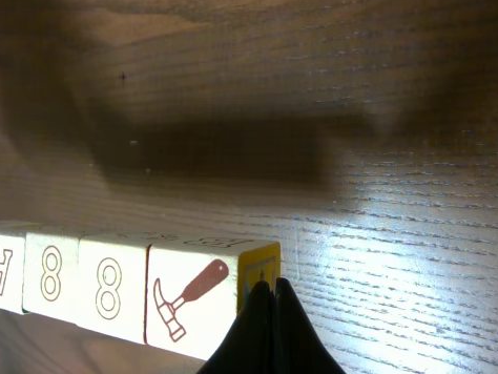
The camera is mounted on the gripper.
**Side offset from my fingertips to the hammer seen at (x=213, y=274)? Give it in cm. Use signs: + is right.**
-1.3

